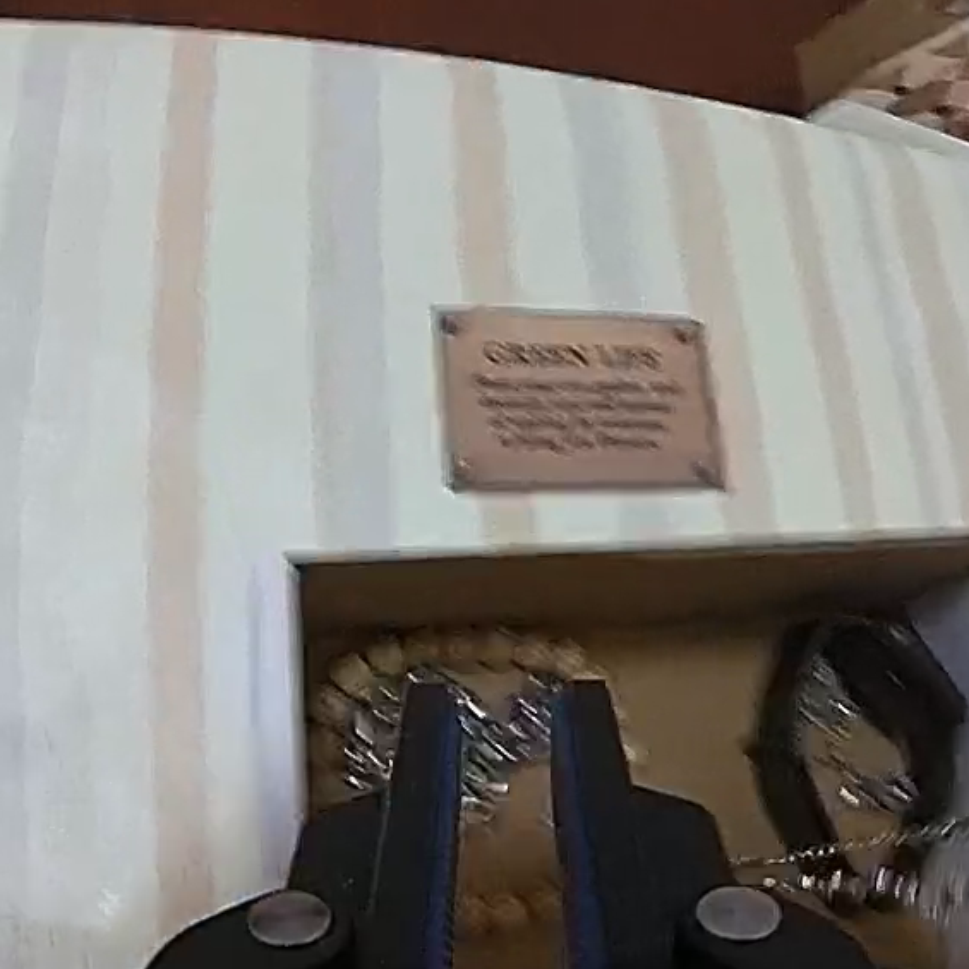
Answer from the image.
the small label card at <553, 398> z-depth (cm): 27.1
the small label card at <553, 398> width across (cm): 4.7
